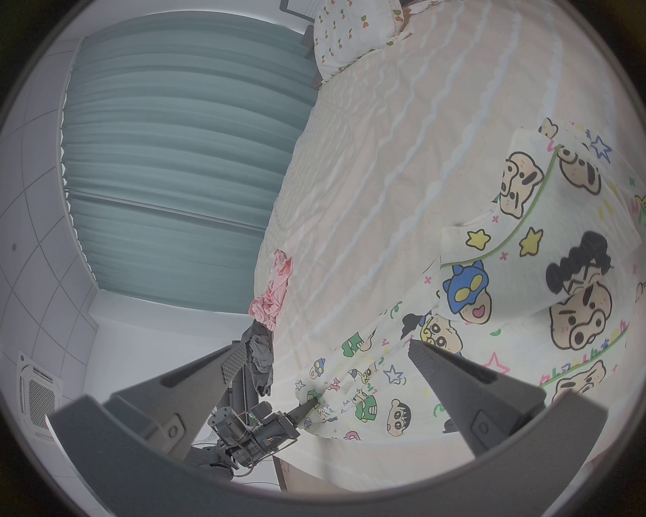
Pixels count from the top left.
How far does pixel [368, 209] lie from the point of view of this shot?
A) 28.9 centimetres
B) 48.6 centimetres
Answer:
A
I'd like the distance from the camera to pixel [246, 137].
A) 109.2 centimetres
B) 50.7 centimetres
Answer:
A
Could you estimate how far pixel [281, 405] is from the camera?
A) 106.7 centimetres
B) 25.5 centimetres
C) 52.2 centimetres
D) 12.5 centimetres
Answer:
C
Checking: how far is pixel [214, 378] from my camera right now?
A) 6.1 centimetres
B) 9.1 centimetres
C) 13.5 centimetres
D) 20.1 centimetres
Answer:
A
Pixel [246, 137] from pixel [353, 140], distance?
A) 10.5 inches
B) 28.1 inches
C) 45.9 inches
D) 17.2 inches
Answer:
C
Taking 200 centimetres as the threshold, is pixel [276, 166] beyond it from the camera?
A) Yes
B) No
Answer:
B
